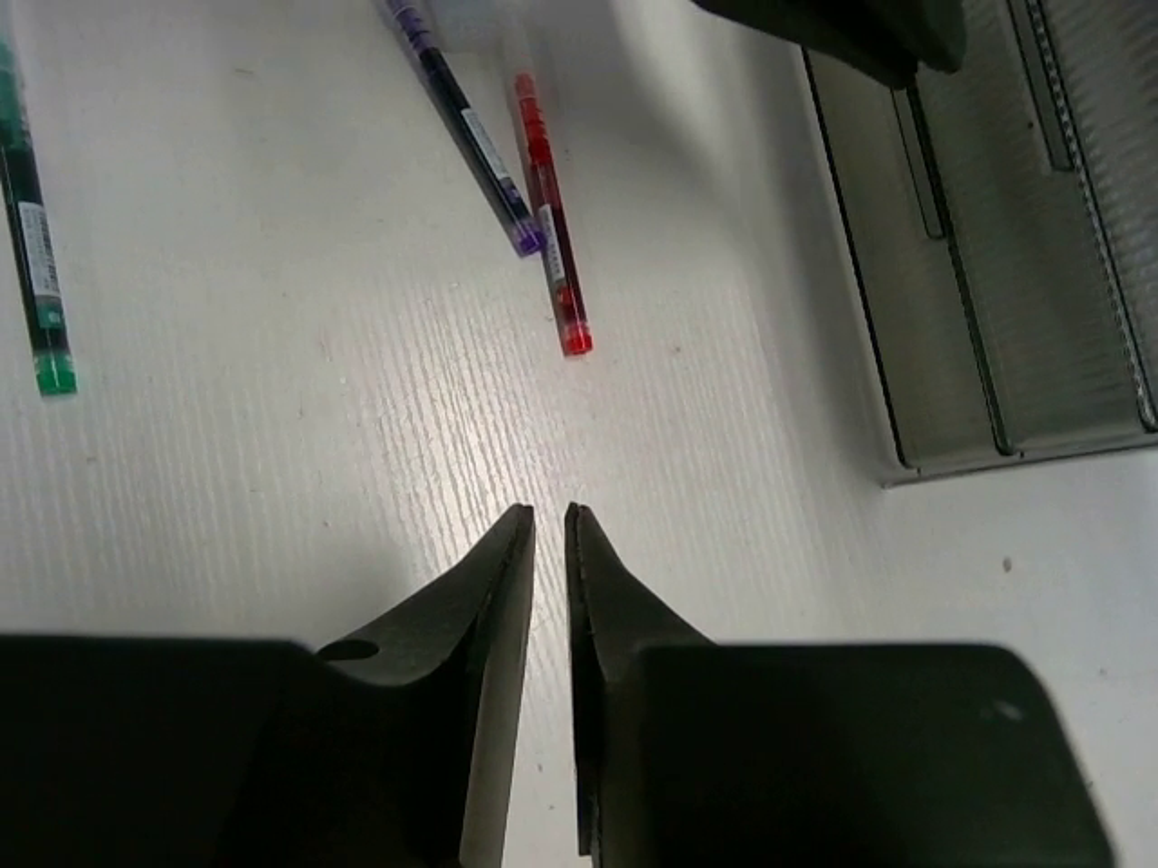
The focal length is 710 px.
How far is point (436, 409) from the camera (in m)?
0.251
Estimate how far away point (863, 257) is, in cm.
31.2
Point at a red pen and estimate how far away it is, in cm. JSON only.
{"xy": [540, 163], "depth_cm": 27.3}
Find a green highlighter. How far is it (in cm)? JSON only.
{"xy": [22, 199], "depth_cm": 21.6}
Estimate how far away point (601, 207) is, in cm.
28.5
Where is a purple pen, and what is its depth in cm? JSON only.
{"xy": [484, 161], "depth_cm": 26.5}
